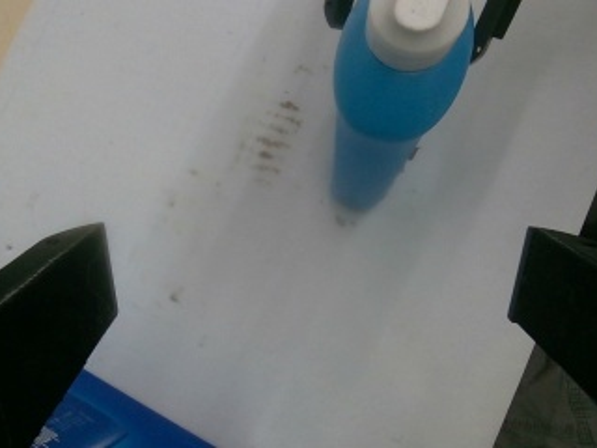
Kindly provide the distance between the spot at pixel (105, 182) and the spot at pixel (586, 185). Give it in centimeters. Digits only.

37.9

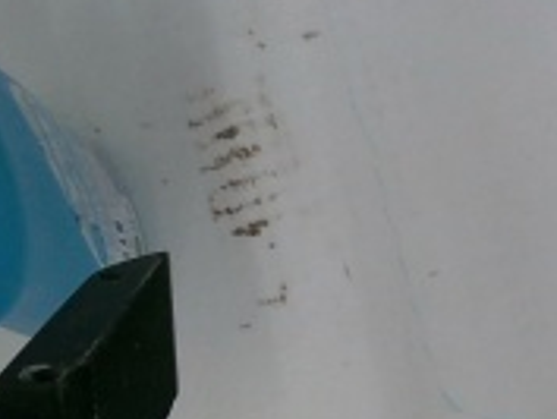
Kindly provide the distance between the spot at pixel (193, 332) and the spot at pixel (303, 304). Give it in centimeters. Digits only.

5.1

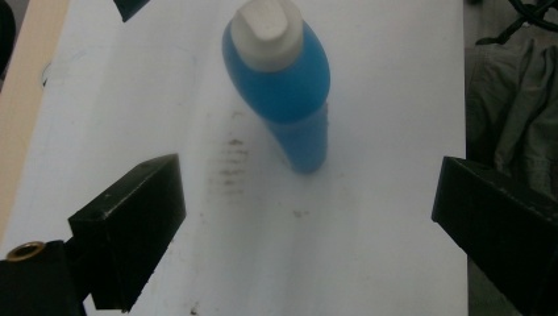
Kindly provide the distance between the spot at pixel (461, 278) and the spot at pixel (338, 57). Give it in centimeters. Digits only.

25.6

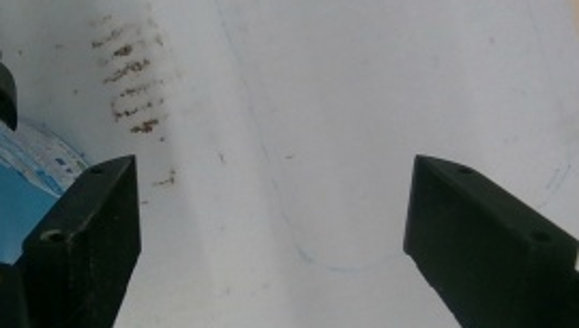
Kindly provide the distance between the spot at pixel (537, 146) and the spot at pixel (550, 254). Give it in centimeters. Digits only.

25.3

